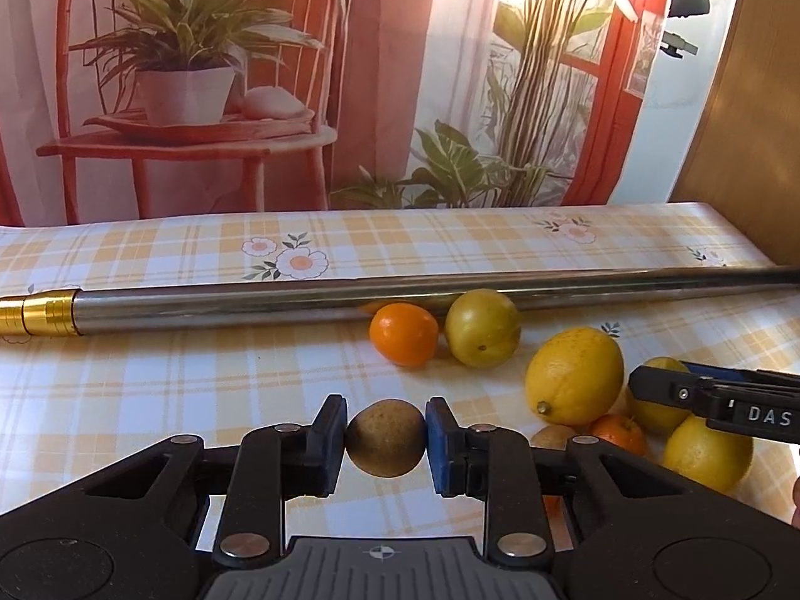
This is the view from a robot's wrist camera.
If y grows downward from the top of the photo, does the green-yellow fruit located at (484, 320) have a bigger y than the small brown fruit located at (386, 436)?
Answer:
No
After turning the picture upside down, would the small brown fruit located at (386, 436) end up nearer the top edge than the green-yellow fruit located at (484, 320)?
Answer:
Yes
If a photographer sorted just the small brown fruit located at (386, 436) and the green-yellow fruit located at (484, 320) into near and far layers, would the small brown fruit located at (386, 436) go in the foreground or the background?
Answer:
The foreground
